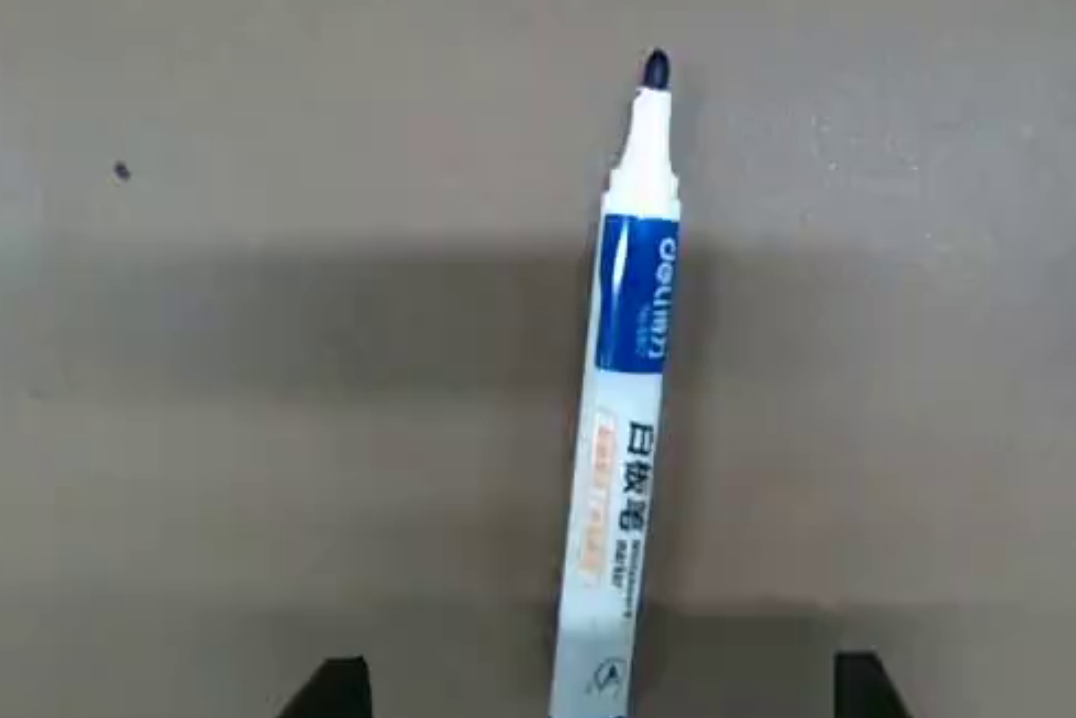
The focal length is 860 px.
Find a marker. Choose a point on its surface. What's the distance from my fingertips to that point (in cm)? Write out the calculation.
Where the fingertips would meet: pixel (609, 666), depth ≈ 15.6 cm
Marker: pixel (621, 432), depth ≈ 15.8 cm
Forward = object depth - fingertip depth = 15.8 - 15.6 = 0.2 cm
Right of the fingertips ≈ 0.2 cm
Down from the fingertips ≈ -4.2 cm
Straight-line distance = √(forward² + right² + down²) = √(0.2² + 0.2² + (-4.2)²) = 4.2 cm
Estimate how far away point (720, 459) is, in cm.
17.0
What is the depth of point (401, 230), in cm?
16.7
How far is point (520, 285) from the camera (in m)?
0.167
